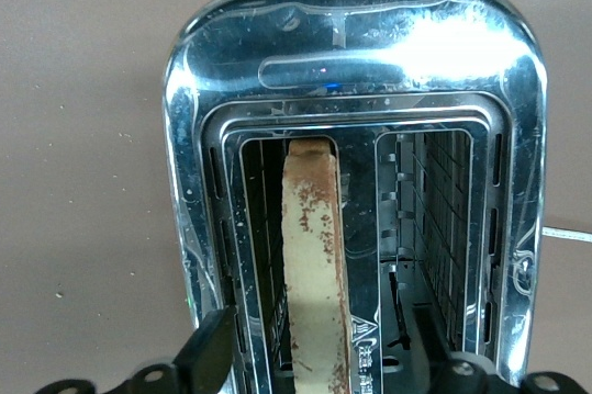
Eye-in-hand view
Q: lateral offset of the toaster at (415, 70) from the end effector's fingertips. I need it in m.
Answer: right by 0.035
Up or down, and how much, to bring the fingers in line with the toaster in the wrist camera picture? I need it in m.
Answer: up by 0.096
